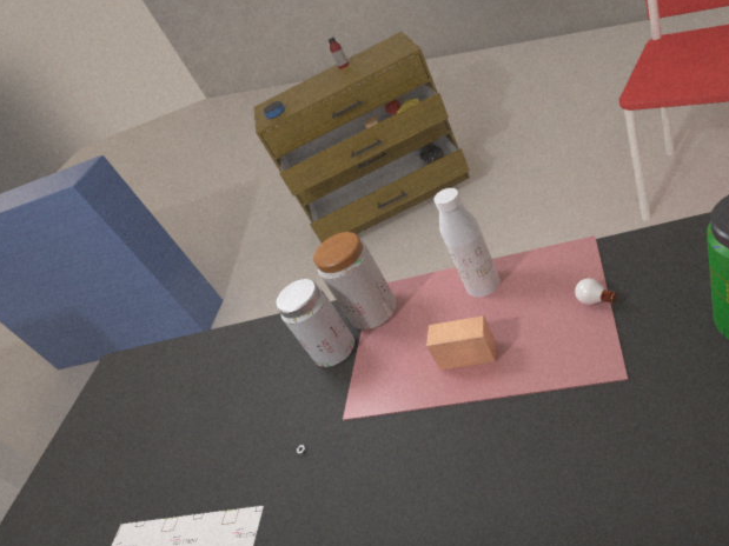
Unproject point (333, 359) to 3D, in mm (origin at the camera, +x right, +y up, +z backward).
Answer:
(-40, -115, -764)

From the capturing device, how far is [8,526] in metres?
0.826

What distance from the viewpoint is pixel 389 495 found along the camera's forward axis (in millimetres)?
597

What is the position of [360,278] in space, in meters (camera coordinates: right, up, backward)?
(-0.004, -0.007, -0.740)

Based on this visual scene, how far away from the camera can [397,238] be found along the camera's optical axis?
2451 mm

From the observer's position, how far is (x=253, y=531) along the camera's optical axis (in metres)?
0.640

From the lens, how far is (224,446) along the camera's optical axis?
757 mm

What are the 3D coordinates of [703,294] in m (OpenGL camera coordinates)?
(0.372, -0.024, -0.606)

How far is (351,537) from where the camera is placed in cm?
58.2

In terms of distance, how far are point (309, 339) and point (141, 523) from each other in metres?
0.302

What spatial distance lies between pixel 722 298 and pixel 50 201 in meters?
2.188

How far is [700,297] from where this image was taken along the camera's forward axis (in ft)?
1.987

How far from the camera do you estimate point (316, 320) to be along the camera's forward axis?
725mm

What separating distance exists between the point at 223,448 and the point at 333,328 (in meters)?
0.212

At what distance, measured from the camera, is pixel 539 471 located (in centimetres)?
54.4
